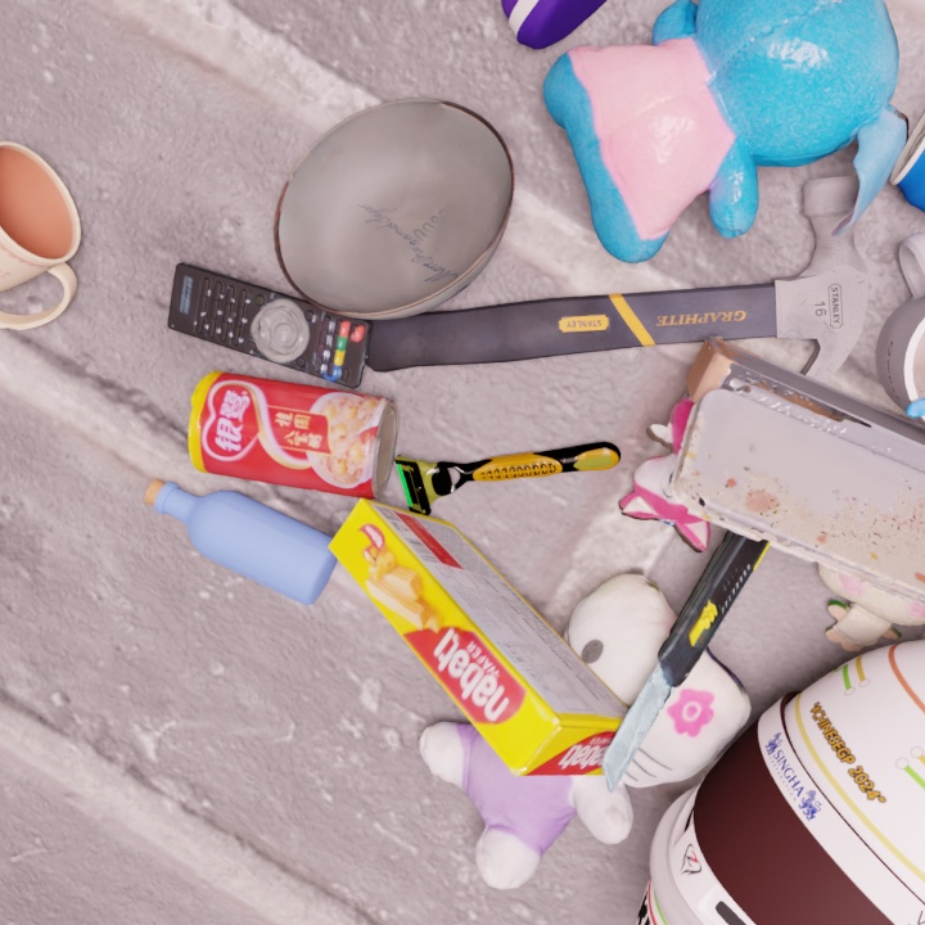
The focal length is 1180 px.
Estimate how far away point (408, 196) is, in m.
0.689
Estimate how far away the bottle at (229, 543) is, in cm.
78.0
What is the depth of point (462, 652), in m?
0.675
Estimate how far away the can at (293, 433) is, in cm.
75.3
